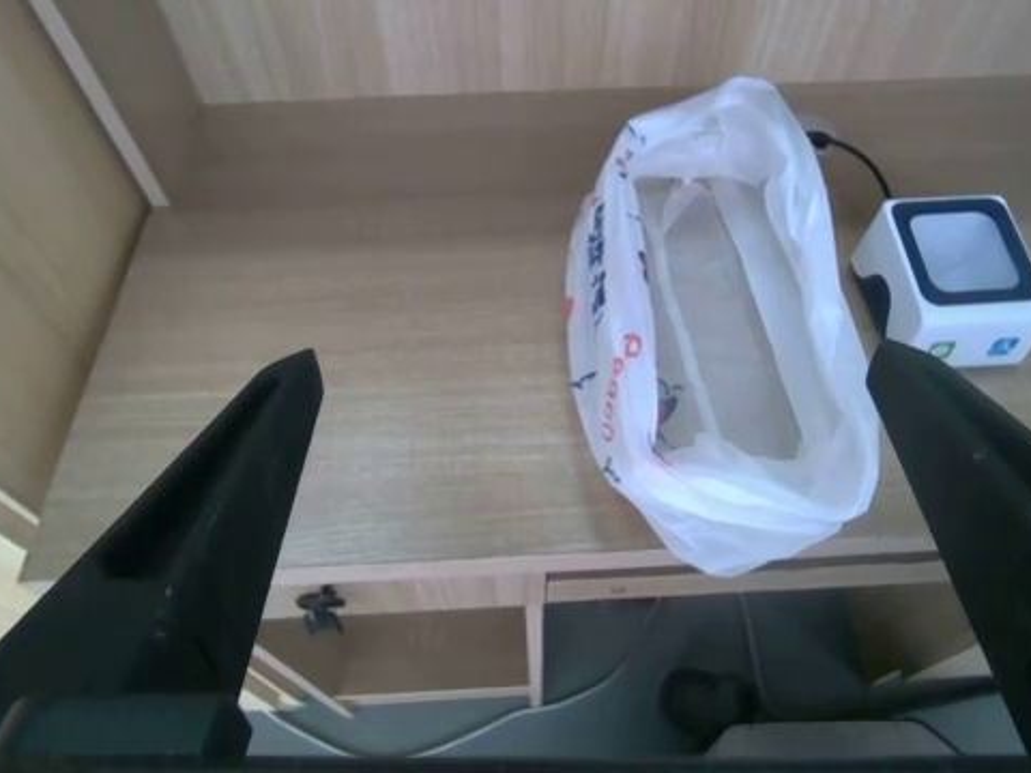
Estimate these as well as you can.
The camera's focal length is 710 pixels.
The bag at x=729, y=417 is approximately 18 cm in width.
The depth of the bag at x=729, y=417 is 49 cm.
